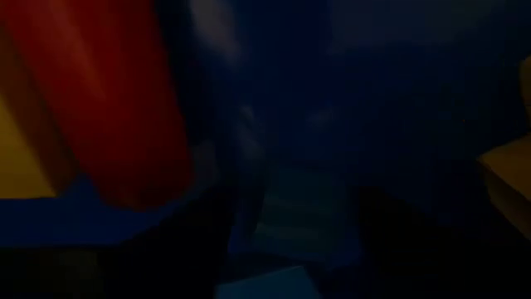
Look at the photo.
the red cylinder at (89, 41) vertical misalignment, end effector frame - Up by 2 inches.
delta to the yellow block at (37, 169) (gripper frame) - Left by 3 inches, up by 1 inch, back by 1 inch.
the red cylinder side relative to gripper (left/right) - Left.
